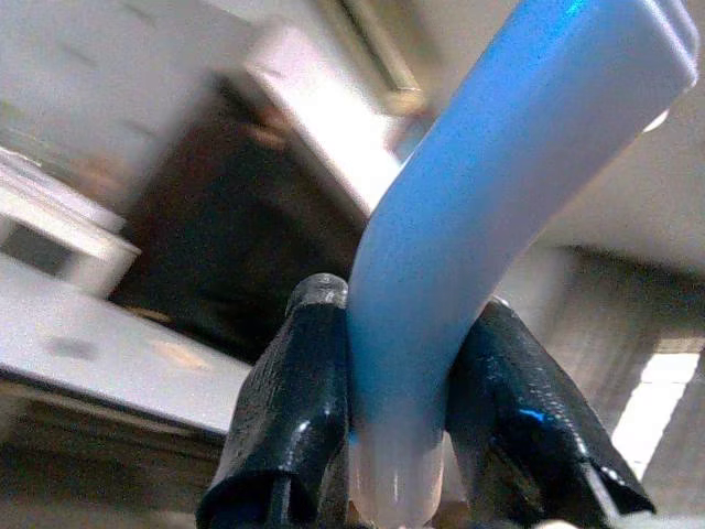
what is distance of the dustpan at (518, 165) to the camera
A. 6.0cm B. 3.5cm
Answer: A. 6.0cm
Kindly provide the distance between the surface at (442, 173) and the dustpan at (518, 165).
Answer: 1.0cm.
Give me the range from the camera to the surface at (512, 226).
A. 13.4cm B. 3.0cm C. 6.3cm
Answer: C. 6.3cm
